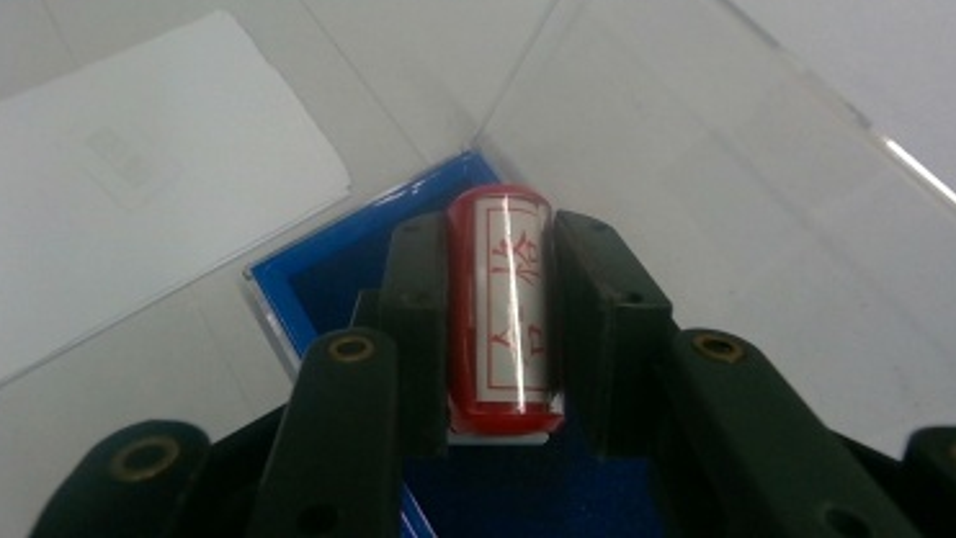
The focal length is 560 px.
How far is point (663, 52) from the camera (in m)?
0.24
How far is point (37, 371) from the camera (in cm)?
16.6
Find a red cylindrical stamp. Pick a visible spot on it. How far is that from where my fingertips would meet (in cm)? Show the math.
Where the fingertips would meet: at (494, 261), depth ~ 11.2 cm
Red cylindrical stamp: at (506, 402), depth ~ 8.2 cm
Ahead = object depth - fingertip depth = 8.2 - 11.2 = -3.0 cm
Right of the fingertips ~ -0.1 cm
Down from the fingertips ~ 1.9 cm
Total distance = sqrt(ahead**2 + right**2 + down**2) = sqrt((-3.0)**2 + (-0.1)**2 + 1.9**2) = 3.6 cm
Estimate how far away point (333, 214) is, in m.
0.19
